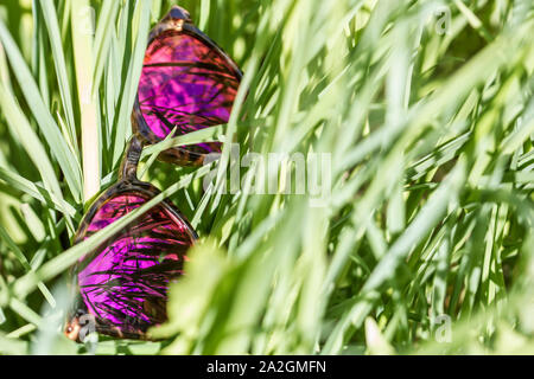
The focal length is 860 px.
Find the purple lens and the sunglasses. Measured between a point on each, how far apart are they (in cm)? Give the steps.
Purple lens: pixel (133, 265), depth ~ 35.6 cm
Sunglasses: pixel (159, 231), depth ~ 35.9 cm
Offset in the image plane ~ 1.7 cm
Depth offset = 35.9 - 35.6 = 0.3 cm
Total distance = sqrt(offset in the image plane**2 + depth offset**2) = sqrt(1.7**2 + 0.3**2) = 1.7 cm
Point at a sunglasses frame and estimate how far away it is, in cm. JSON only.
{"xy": [132, 179], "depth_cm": 34.6}
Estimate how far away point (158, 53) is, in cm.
38.7
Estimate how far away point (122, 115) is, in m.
0.35
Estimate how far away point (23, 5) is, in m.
0.37
